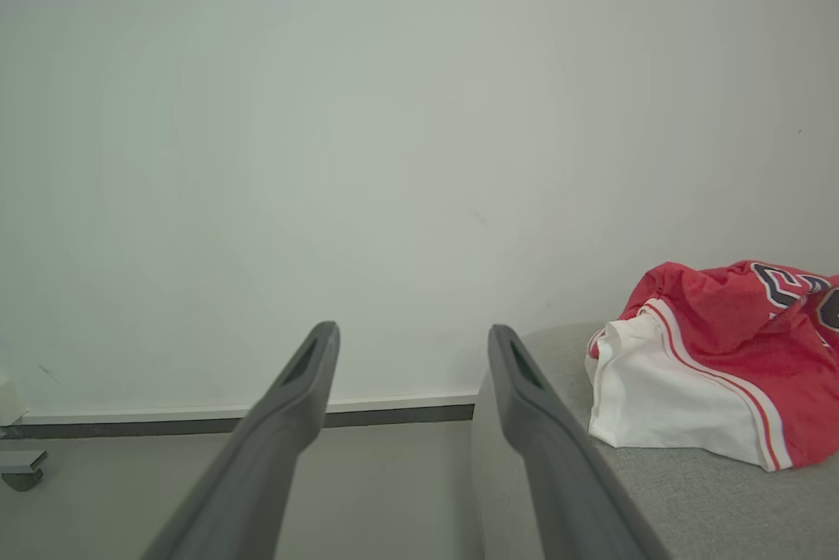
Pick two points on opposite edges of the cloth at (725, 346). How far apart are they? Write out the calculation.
Real span ≈ 14.3 cm
Edge pixels: (709, 450), (739, 262)
Apparent span = √((739 - 709)² + (450 - 262)²) = 190 px
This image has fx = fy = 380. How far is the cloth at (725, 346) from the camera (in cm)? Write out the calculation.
Depth = focal length × real span / apparent span = 380 × 14.3 / 190 = 28.6 cm
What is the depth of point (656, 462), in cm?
27.2
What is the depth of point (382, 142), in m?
0.587
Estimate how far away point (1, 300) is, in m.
0.699
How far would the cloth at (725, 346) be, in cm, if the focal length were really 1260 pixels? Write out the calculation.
Depth = focal length × real span / apparent span = 1260 × 14.3 / 190 = 94.8 cm
